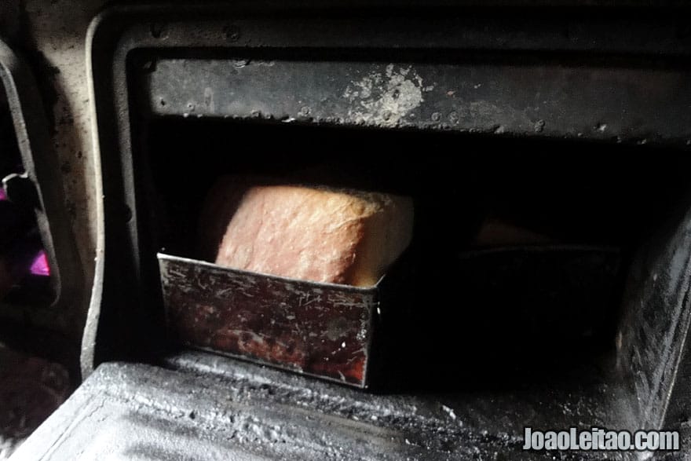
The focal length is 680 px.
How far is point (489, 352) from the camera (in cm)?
78.6
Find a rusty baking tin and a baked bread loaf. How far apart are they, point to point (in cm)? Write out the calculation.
Rusty baking tin: at (271, 319), depth ≈ 70.7 cm
Baked bread loaf: at (306, 230), depth ≈ 69.0 cm
Difference across the image ≈ 10.0 cm
Depth difference = 70.7 - 69.0 = 1.7 cm
Straight-line distance = √(difference across the image² + depth difference²) = √(10.0² + 1.7²) = 10.1 cm
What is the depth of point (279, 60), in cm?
64.3
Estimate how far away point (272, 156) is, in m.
0.842
